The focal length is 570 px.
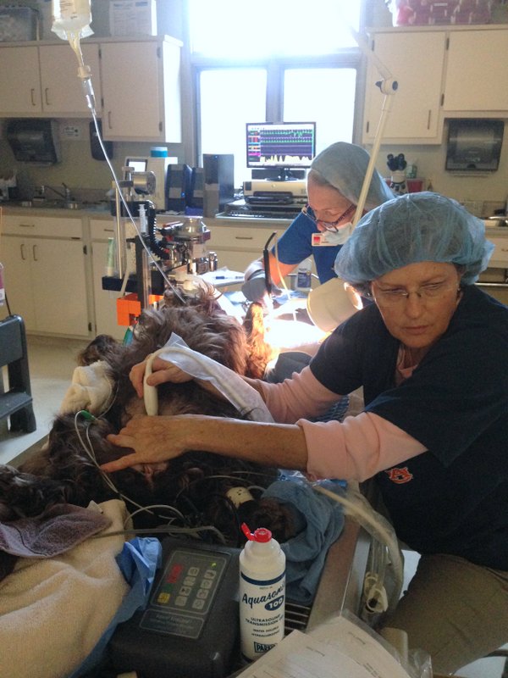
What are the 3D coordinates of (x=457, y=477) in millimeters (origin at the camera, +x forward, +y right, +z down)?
(1062, 381, 259)

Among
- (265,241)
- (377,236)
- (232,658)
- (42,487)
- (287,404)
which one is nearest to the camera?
(232,658)

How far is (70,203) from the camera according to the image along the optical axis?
4.41m

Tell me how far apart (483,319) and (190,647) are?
741 millimetres

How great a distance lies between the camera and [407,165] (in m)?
4.08

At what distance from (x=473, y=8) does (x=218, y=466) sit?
361 cm

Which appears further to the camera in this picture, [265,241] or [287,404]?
[265,241]

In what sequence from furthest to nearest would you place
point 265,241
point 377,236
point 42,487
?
1. point 265,241
2. point 377,236
3. point 42,487

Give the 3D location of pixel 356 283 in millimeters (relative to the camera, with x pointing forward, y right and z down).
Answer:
(1310, 235, -128)

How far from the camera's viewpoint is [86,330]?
4.30 meters

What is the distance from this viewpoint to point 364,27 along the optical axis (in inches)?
153

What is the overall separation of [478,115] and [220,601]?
372 centimetres

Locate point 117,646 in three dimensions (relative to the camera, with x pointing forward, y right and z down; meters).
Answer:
(0.68, -0.16, 0.37)

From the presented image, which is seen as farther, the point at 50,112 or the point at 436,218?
the point at 50,112

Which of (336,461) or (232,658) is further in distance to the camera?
(336,461)

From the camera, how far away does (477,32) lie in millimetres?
3480

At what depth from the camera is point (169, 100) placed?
4.12 metres

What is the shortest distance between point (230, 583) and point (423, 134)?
3596mm

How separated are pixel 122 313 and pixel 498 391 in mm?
1185

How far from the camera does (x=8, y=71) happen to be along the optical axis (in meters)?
4.20

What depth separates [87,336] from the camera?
4336 millimetres

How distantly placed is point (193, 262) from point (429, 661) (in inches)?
53.1

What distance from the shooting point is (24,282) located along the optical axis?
14.3 feet
